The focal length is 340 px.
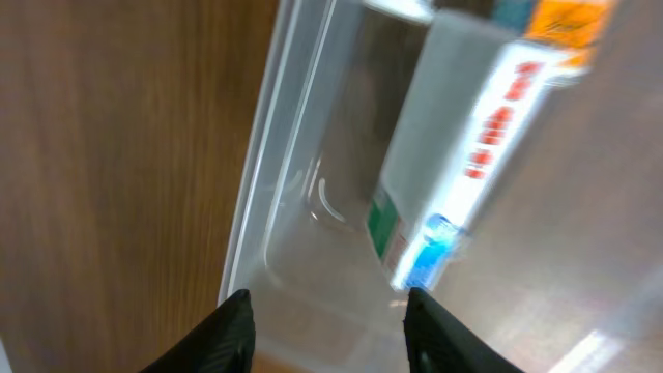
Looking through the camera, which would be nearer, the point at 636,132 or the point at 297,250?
the point at 636,132

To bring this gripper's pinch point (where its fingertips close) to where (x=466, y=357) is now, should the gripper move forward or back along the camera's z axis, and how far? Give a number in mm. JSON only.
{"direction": "back", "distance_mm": 37}

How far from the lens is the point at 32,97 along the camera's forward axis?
9.89 inches

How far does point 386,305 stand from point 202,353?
8.47 inches

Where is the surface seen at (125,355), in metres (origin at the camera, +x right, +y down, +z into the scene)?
(-0.231, 0.188, 0.371)

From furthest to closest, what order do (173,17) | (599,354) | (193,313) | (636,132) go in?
1. (193,313)
2. (599,354)
3. (173,17)
4. (636,132)

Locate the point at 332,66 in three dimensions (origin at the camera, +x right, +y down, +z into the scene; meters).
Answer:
(0.000, -0.069, 0.194)

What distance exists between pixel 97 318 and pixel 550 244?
0.423 meters

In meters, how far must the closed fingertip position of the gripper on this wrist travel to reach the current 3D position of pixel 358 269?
0.159

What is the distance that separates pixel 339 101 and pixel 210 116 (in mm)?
89

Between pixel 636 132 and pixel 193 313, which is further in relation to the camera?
pixel 193 313

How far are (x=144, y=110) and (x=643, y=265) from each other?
0.338m

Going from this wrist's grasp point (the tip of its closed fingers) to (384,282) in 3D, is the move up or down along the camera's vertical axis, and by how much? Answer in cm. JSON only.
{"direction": "down", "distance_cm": 3.7}

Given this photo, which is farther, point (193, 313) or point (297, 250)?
point (193, 313)

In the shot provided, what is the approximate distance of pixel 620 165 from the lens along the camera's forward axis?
18.2 centimetres

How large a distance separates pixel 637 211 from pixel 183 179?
29.3cm

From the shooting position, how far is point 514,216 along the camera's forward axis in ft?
0.680

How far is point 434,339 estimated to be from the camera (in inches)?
2.75

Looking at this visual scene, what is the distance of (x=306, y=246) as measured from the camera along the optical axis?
0.253 metres

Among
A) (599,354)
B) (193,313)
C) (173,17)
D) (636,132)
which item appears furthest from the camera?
(193,313)

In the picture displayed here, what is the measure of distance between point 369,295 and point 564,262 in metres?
0.133

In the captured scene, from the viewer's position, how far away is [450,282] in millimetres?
237

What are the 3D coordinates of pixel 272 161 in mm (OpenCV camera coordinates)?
(-41, -18, 228)

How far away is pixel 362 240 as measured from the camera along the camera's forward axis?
9.41 inches

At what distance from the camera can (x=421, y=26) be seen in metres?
0.175

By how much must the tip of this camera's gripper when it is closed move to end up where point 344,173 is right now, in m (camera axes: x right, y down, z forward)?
(0.009, -0.043, 0.125)

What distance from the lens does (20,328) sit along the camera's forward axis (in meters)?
0.395
